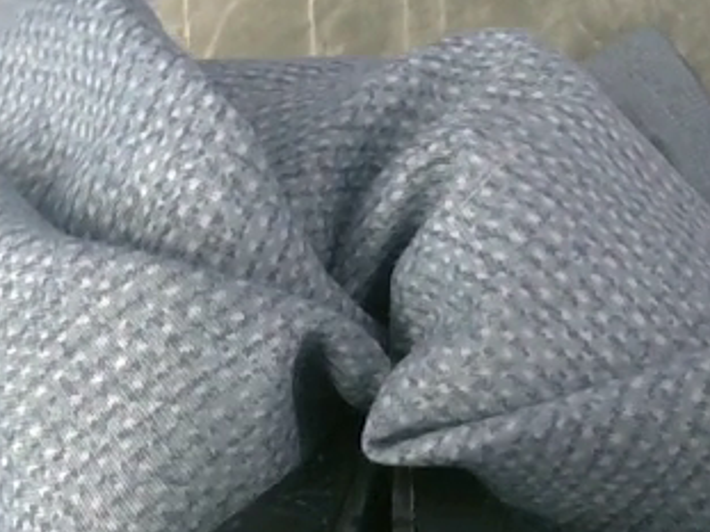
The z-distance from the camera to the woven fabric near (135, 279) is 11 cm.
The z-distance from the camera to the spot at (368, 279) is 14 cm.
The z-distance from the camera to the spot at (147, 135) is 13 cm.
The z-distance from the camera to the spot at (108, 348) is 11 cm.
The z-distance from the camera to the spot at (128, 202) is 13 cm.
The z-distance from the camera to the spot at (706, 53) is 35 cm.
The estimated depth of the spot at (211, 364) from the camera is 11 cm.
